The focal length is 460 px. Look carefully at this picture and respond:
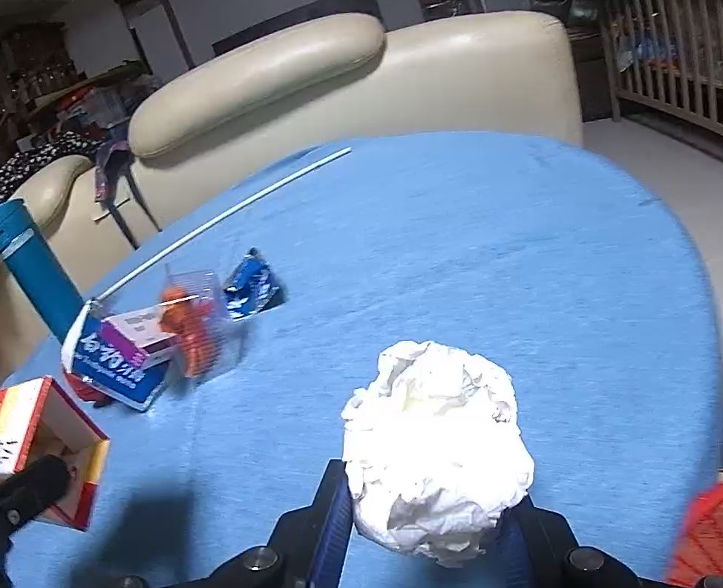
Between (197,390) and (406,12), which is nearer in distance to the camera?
(197,390)

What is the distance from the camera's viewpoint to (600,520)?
0.533ft

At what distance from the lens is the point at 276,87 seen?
2.495 feet

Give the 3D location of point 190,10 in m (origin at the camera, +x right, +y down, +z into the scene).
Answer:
(-1.846, -2.982, 3.868)

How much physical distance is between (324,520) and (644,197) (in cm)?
41.3

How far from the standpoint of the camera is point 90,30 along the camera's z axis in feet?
12.238

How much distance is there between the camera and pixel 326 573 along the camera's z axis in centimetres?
7.5

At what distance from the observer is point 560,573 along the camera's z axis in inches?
2.54

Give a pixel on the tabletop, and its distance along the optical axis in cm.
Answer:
[483, 272], 34.4 cm

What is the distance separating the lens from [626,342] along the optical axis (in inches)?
9.38

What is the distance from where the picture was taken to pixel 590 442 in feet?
0.646

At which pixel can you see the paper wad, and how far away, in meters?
(435, 459), 0.097 meters

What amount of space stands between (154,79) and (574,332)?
5023 mm

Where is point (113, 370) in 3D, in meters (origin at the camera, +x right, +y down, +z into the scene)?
(-0.207, 0.056, 0.334)

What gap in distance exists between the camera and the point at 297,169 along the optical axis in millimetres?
782

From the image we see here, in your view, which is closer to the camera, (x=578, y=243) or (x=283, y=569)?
(x=283, y=569)

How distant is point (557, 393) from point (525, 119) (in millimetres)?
744

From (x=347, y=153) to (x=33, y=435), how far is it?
0.708 meters

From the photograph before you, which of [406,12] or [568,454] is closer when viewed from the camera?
[568,454]
